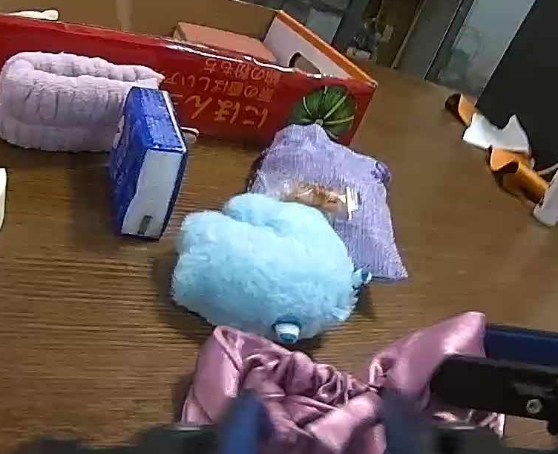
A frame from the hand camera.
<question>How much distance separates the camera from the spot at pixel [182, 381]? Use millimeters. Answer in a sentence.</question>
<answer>In this image, the depth of the spot at pixel [182, 381] is roughly 214mm.</answer>
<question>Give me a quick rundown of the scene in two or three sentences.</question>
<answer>A brown wood-grain table holds a fluffy light blue item, a blue and white box, a purple mesh-like pouch and a fuzzy pale purple band. A red cardboard box with Japanese writing sits behind them, and shiny pink fabric is bunched up near the gripper in front.</answer>
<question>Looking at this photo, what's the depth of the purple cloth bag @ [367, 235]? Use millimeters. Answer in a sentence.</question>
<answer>The camera is separated from the purple cloth bag @ [367, 235] by 301mm.</answer>
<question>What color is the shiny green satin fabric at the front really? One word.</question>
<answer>Pink</answer>
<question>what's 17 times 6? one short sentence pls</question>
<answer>17 times 6 is 102.</answer>
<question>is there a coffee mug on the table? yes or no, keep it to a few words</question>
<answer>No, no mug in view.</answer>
